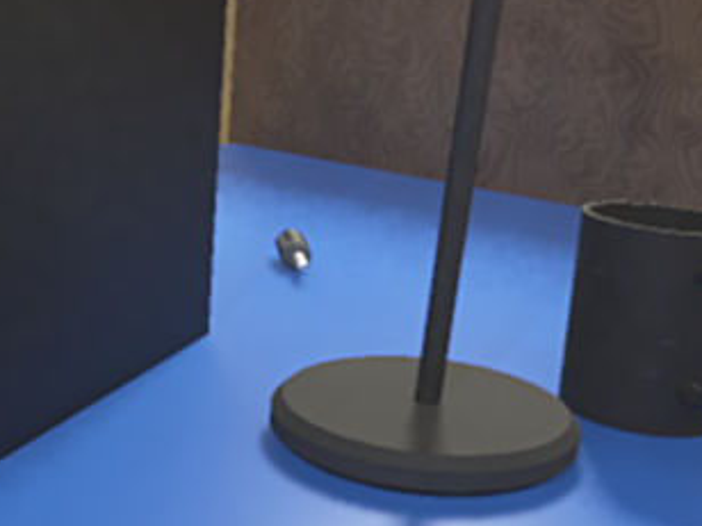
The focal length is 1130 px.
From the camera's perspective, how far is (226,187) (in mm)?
1128

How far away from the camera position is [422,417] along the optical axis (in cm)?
47.6

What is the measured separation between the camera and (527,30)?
1205 millimetres

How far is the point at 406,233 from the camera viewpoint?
3.189ft

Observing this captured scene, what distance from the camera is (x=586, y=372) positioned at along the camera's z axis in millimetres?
540

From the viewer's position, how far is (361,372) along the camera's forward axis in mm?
529

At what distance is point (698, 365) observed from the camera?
0.52 meters
